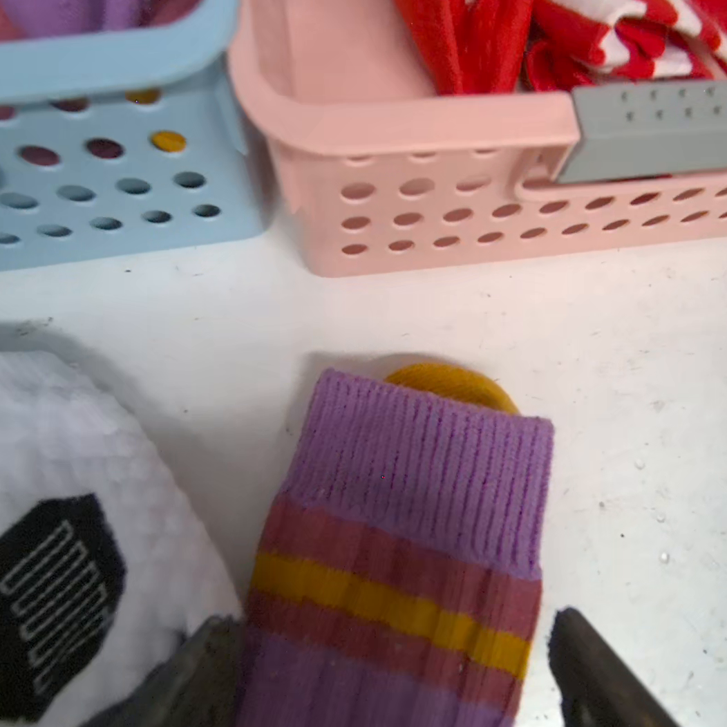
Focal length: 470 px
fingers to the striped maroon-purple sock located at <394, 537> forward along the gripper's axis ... 36 mm
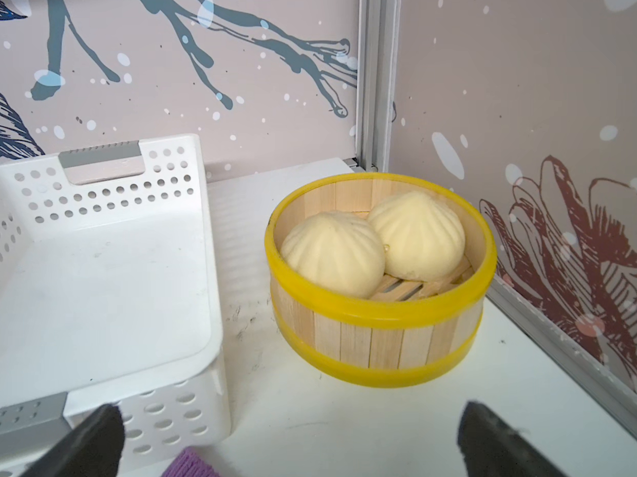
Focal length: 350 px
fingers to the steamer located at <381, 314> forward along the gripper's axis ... 88 mm
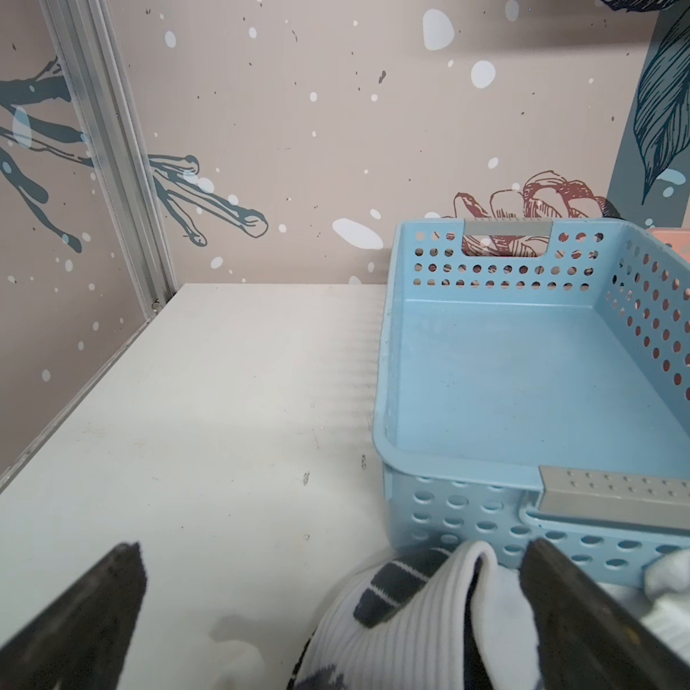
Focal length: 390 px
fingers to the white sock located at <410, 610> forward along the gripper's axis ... 23 mm
